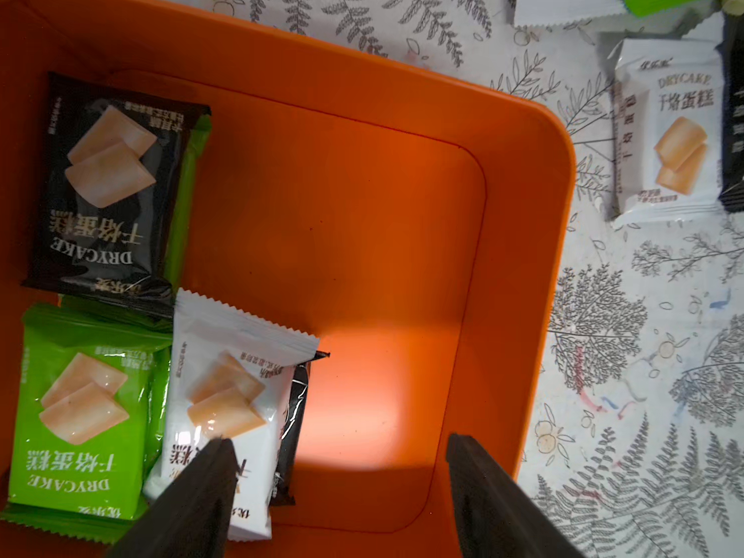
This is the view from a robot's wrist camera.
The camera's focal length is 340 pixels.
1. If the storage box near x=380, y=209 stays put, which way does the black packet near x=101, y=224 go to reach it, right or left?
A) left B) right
B) right
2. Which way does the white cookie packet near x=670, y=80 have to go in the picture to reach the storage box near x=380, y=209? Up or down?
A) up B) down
B) down
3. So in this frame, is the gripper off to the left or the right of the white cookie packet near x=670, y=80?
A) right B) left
B) left
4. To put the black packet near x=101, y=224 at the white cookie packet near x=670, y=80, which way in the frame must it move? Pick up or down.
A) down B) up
B) up
